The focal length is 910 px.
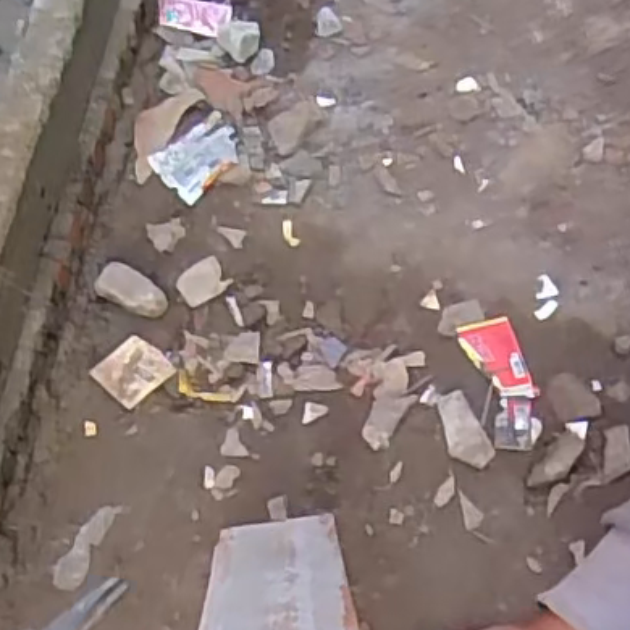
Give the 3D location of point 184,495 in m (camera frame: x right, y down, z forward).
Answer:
(-0.197, 0.272, 1.377)

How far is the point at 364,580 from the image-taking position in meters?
1.325

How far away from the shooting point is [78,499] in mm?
1359

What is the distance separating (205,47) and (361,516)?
89.4cm

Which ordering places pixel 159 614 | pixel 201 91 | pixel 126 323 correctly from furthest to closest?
1. pixel 201 91
2. pixel 126 323
3. pixel 159 614

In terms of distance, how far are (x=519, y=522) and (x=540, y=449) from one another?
11.8 cm

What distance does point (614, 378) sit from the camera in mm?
1459

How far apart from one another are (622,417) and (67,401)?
0.865 meters

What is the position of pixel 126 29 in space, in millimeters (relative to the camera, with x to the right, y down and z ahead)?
(-323, -489, 1540)

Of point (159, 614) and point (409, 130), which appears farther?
point (409, 130)

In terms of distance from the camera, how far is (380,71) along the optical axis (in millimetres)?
1701

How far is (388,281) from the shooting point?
1521 mm

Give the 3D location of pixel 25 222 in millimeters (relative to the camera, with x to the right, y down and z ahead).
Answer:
(-419, -134, 1299)

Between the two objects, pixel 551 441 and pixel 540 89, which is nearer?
pixel 551 441

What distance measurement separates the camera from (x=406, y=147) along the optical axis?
1.633m

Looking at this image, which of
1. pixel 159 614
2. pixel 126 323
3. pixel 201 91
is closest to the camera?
pixel 159 614

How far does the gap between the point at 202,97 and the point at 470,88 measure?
1.622ft

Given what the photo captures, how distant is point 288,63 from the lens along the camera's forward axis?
1674mm

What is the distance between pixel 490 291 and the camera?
152.6 cm

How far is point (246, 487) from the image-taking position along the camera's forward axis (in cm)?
138.2

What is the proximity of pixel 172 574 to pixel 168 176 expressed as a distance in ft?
2.183

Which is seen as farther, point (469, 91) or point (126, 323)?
point (469, 91)

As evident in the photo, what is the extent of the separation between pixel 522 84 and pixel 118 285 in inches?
32.82
